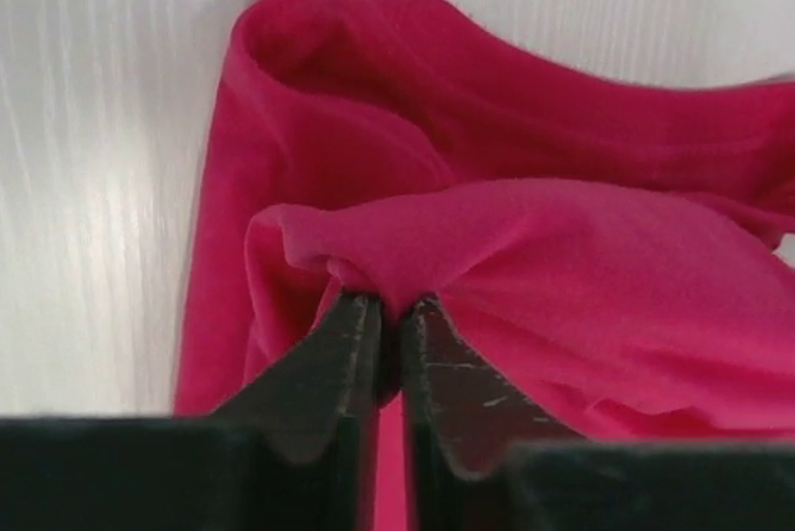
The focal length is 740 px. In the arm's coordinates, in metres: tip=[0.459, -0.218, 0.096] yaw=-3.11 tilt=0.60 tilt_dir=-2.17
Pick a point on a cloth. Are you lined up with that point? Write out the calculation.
Cloth: at (431, 165)
Going straight down, the gripper lands at: (310, 197)
Offset right in the image ≈ 0.034 m
Offset up in the image ≈ 0.006 m
Image right, in the arm's axes = (cos(yaw), sin(yaw)) = (cos(-3.11), sin(-3.11)) = (-1.000, -0.032)
Image up, in the arm's axes = (-sin(yaw), cos(yaw)) = (0.032, -1.000)
Move = offset right × image right + offset up × image up = 0.034 × (-1.000, -0.032) + 0.006 × (0.032, -1.000) = (-0.034, -0.007) m
Goal = tip + move = (0.459, -0.218) + (-0.034, -0.007) = (0.425, -0.225) m
Distance to move = √((-0.034)² + (-0.007)²) = 0.035 m
Lined up (within 0.02 m)? 0.035 ≥ 0.02, so no
